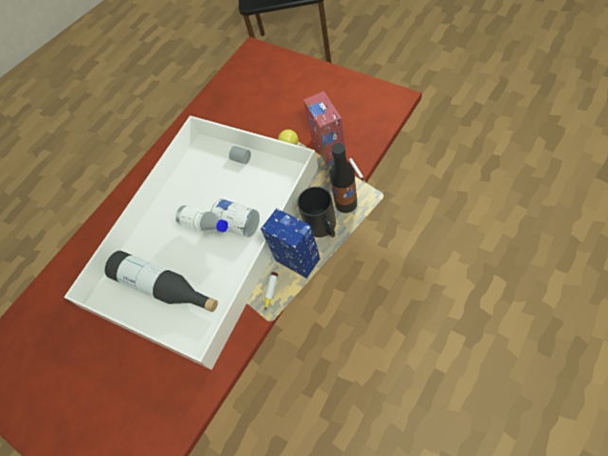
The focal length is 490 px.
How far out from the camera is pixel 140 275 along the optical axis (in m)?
1.18

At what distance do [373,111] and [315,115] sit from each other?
0.864 feet

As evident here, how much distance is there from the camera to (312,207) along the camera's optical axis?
1261 mm

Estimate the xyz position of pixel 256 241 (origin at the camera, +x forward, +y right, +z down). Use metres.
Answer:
(1.260, -0.123, 0.036)

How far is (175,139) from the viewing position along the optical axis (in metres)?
1.38

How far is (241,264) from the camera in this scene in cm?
123.4

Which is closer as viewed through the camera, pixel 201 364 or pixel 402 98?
pixel 201 364

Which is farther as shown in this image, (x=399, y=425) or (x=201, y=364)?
(x=399, y=425)

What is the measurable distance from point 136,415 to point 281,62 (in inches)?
43.70

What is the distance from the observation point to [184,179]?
1.40 m

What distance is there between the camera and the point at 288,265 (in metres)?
1.19

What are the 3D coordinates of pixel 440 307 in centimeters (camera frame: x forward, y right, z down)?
(201.2, 56.2, 32.8)

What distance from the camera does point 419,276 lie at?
2.09 metres

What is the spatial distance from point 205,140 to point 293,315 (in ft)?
3.06

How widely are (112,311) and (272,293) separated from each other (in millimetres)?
413

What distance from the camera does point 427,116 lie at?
250.4cm

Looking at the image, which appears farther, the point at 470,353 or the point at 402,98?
the point at 470,353
